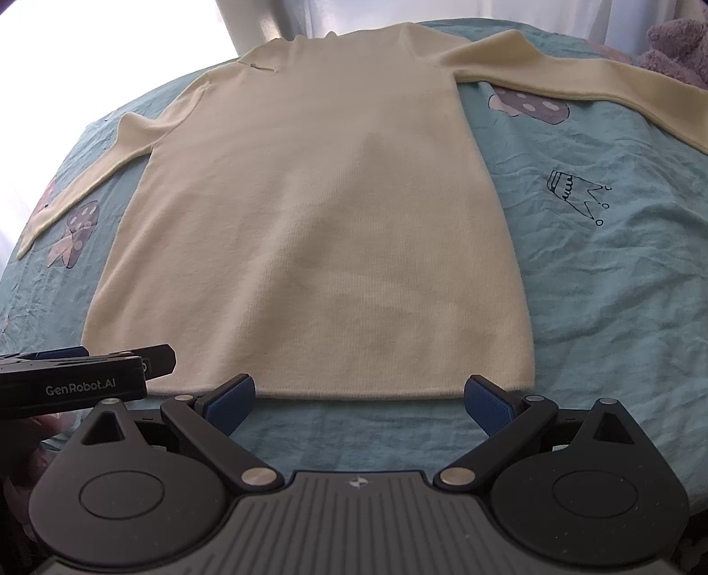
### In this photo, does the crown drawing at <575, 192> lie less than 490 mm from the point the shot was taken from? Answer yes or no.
Yes

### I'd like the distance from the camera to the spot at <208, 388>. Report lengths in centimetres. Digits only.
20.7

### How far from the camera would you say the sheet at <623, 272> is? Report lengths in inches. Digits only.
7.2

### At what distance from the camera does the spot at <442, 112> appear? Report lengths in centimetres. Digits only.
28.7

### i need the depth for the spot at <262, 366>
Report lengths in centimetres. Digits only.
20.8

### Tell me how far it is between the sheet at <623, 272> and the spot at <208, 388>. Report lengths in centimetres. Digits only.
29.6

